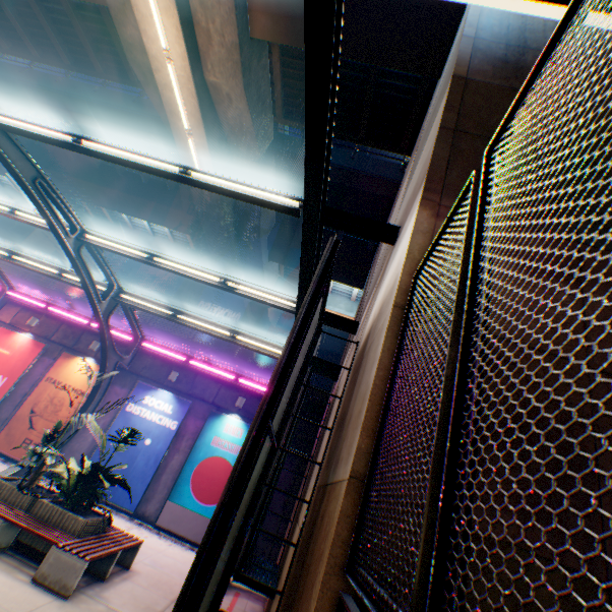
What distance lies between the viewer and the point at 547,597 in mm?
2018

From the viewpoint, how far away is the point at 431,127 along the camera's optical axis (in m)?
5.92

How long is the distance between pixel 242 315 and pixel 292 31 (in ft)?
58.1

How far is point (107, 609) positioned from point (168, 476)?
7.26 m

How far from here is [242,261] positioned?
19.4 metres

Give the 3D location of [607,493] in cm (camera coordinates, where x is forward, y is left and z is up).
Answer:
(232, -213, -133)

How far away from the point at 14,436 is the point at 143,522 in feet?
21.2

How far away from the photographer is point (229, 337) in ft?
37.3

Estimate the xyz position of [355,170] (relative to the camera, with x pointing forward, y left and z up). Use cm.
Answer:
(1588, -238, 659)

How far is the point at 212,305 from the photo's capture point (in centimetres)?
4007

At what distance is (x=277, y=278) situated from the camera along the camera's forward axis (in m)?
23.0

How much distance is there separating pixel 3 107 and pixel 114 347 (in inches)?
695

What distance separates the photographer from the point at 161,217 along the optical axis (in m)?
19.9

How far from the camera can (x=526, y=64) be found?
5501mm

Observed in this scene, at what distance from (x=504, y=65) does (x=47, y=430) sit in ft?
39.3

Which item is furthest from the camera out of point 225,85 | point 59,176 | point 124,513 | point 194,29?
point 59,176

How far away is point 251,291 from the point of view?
8904 millimetres

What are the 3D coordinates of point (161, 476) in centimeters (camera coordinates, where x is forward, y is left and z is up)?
(1261, 567, -666)

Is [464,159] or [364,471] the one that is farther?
[464,159]

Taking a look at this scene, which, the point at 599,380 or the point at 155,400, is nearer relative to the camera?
the point at 599,380

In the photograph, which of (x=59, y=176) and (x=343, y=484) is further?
(x=59, y=176)

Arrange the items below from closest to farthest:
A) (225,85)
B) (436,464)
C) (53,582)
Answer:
(436,464) → (53,582) → (225,85)

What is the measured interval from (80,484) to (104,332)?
6263 mm
